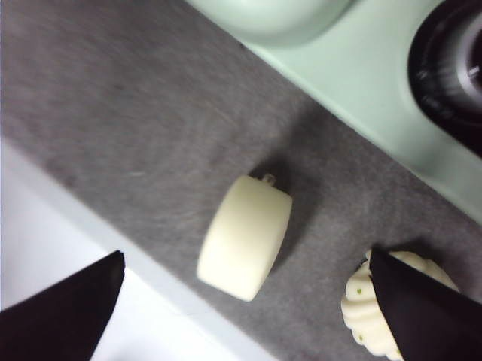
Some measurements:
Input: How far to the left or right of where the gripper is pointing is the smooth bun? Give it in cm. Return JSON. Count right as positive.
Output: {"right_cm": -0.1}
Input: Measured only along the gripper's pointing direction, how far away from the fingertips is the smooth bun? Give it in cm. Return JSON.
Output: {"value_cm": 3.7}
